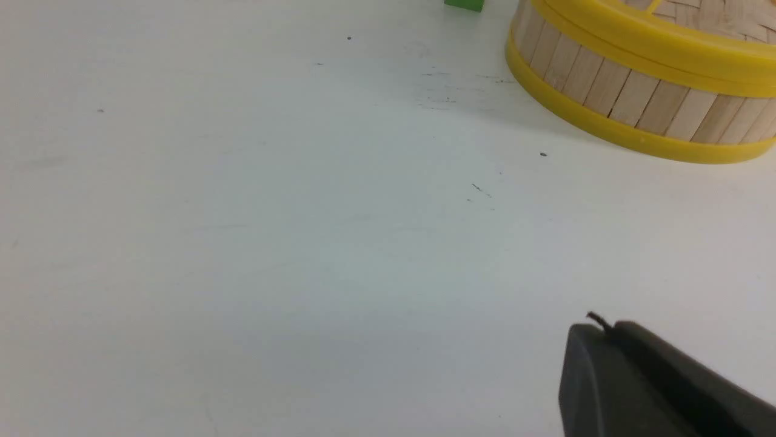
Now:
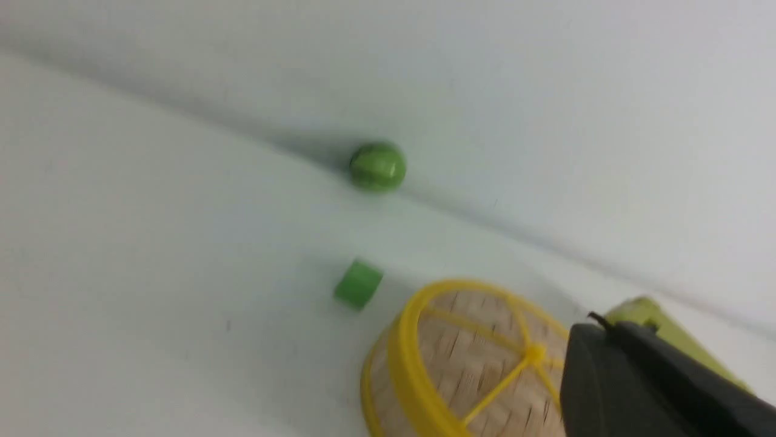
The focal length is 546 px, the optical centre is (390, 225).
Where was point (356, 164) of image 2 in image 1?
out of view
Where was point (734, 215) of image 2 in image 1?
out of view
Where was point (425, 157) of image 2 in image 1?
out of view
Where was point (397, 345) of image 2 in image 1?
out of view
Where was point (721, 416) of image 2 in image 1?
on the gripper
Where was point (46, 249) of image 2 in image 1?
out of view
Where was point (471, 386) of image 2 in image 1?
out of view
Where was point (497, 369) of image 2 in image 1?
out of view
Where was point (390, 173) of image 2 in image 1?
out of view
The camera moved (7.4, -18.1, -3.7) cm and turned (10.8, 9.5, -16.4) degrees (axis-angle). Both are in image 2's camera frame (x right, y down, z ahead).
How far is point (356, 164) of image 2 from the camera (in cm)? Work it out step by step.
Same point in image 1: out of view, so can't triangulate
Depth by eye ≈ 73.7 cm
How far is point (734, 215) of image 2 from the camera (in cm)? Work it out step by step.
Same point in image 1: out of view, so can't triangulate
Depth by eye ≈ 83.4 cm
